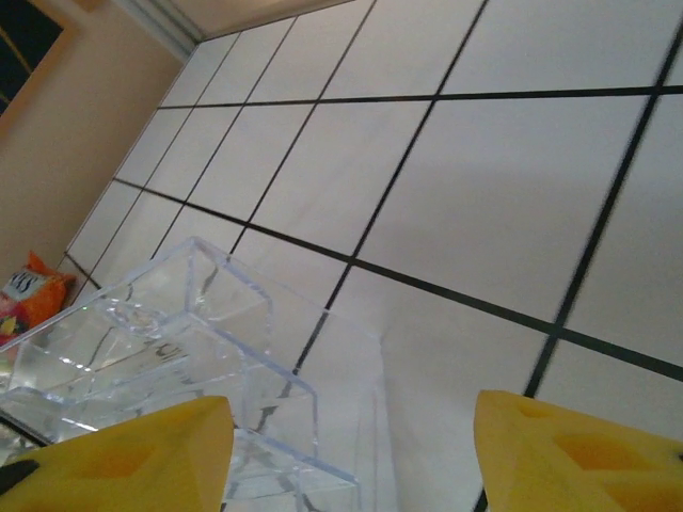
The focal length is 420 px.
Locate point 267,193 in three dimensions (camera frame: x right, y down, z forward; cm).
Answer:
(-4.9, -4.4, 28.0)

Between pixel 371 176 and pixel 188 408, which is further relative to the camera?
pixel 371 176

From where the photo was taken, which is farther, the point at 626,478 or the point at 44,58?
the point at 44,58

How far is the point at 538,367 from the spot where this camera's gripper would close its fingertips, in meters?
0.079

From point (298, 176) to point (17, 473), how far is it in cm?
22.4

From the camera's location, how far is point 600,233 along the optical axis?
14.6 centimetres

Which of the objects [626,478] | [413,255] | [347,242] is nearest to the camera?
[626,478]

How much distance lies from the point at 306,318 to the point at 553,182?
126mm

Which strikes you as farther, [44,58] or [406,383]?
[44,58]

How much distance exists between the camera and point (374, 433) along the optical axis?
0.537 ft

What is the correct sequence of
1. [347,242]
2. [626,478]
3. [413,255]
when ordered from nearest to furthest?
[626,478]
[413,255]
[347,242]

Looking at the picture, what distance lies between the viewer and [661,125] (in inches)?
5.89

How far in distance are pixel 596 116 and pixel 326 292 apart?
0.139m

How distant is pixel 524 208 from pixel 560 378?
67mm

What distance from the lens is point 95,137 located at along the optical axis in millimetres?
532

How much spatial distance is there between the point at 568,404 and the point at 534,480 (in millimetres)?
78

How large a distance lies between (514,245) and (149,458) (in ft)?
0.467

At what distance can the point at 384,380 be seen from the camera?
0.171 metres

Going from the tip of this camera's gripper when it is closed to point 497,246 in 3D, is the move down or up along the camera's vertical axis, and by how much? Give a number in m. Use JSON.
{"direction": "up", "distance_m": 0.040}

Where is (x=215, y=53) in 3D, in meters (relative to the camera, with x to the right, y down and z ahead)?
(-0.140, -0.230, 0.465)

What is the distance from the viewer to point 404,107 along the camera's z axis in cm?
23.7

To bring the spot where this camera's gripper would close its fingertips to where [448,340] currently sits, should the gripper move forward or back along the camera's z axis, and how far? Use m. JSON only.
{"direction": "forward", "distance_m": 0.069}

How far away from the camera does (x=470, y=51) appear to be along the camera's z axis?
224mm

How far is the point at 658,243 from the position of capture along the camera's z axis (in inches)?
5.29

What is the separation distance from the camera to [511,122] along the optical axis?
18.9 centimetres

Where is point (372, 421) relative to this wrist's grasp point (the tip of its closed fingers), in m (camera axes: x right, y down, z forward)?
(0.010, 0.029, 0.073)

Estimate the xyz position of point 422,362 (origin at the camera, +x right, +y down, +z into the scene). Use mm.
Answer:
(32, 40, 165)
